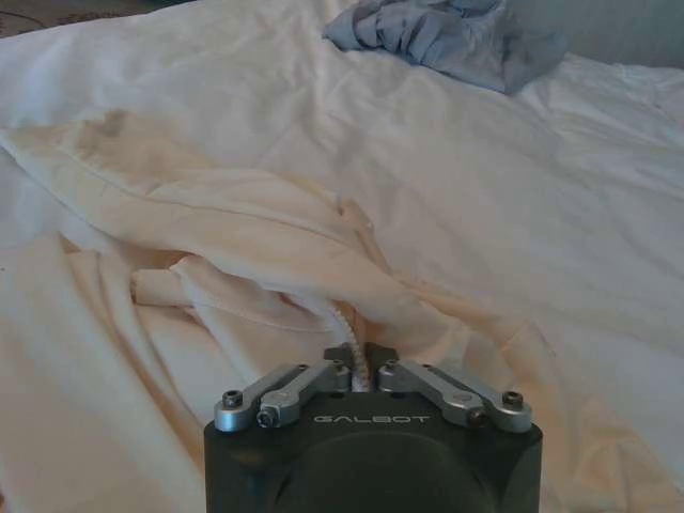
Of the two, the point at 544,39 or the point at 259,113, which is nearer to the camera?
the point at 259,113

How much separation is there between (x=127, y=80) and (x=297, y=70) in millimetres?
254

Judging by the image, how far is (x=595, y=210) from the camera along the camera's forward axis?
49.3 cm

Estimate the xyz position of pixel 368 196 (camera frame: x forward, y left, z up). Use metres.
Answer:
(0.446, -0.034, 0.067)

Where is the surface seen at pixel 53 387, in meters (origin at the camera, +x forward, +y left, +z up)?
(0.227, 0.155, -0.071)

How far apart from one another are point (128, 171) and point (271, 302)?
0.217 meters

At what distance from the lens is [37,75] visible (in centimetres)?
50.0

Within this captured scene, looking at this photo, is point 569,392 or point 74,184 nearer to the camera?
point 569,392

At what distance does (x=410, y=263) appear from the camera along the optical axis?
379mm

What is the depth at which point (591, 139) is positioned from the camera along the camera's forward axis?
0.673 meters

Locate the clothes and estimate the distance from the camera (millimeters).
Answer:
(224, 245), 256 millimeters

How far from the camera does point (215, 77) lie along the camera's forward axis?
1.877 feet

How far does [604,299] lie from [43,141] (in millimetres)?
538

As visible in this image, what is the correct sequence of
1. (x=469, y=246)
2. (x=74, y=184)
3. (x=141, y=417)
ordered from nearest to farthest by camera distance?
(x=141, y=417)
(x=74, y=184)
(x=469, y=246)

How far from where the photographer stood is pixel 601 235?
0.454 m

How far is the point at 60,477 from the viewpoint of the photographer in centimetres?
20.1

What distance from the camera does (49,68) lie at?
51.3 centimetres

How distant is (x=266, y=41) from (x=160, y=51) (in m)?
0.211
